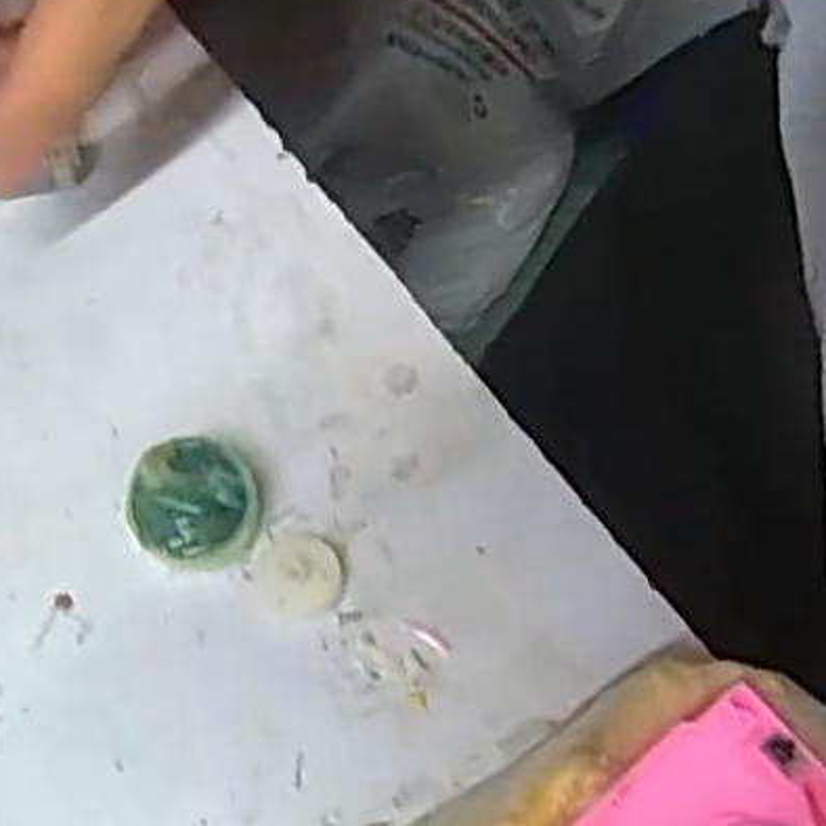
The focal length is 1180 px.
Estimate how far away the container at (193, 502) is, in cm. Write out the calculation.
Edge pixels: (124, 503), (263, 503)
Actual span ≈ 3.7 cm
Span in pixels = 263 - 124 = 139 px
Depth = focal length * actual span / span in pixels = 1180 * 3.7 / 139 = 31.4 cm
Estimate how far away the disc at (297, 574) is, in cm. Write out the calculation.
Edge pixels: (249, 572), (346, 572)
Actual span ≈ 2.6 cm
Span in pixels = 346 - 249 = 97 px
Depth = focal length * actual span / span in pixels = 1180 * 2.6 / 97 = 31.6 cm
